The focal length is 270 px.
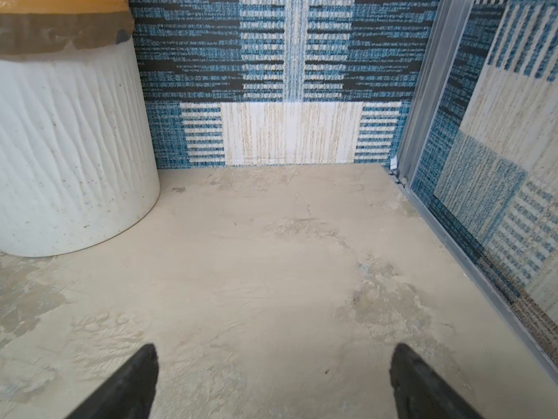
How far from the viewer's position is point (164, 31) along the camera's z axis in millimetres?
404

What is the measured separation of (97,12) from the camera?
24.4 centimetres

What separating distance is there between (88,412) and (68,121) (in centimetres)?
28.1

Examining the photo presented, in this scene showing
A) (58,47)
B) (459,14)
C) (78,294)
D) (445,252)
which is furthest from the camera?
(459,14)

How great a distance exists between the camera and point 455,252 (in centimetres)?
35.1

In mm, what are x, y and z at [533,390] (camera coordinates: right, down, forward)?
(211, 140, 224)

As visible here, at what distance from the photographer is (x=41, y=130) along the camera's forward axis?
0.247m

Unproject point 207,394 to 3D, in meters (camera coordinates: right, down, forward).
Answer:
(-0.057, 0.139, 0.213)

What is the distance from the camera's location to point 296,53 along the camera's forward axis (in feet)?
1.425

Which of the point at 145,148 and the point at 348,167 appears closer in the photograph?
the point at 145,148

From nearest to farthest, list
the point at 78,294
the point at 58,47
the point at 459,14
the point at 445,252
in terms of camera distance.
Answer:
the point at 58,47, the point at 78,294, the point at 445,252, the point at 459,14

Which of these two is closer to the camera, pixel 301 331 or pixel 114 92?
pixel 301 331

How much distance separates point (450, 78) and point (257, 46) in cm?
30.8

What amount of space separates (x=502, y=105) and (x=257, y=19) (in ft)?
1.145

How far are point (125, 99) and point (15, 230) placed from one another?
180 millimetres

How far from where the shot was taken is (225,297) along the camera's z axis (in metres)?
0.284

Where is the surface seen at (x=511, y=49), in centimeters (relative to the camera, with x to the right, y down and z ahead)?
(27.6, -17.7, 32.3)

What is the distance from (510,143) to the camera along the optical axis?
1.083 feet

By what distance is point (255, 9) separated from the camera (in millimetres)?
399

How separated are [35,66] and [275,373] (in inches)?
12.42

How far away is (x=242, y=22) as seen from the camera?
0.407m

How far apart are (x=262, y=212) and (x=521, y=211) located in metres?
0.319

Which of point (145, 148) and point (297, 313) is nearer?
point (297, 313)
